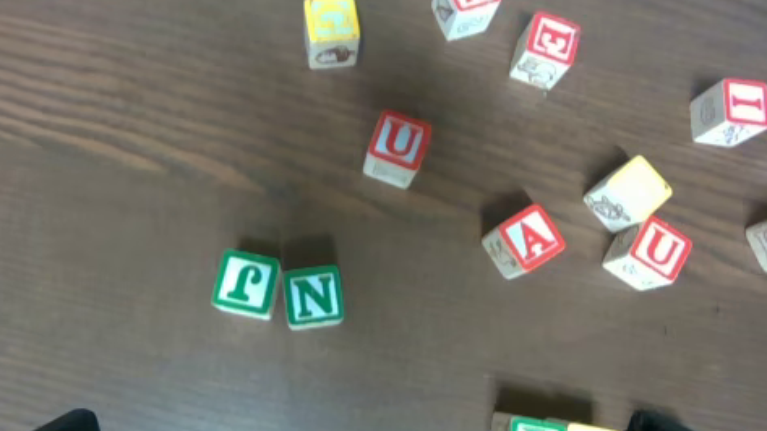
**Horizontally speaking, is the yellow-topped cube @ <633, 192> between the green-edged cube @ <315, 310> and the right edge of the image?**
yes

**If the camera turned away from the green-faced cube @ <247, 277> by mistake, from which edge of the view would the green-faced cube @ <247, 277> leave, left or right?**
left

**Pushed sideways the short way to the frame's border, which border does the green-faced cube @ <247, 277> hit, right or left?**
left

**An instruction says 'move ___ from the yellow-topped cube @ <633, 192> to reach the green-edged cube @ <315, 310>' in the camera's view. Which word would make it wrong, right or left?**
right

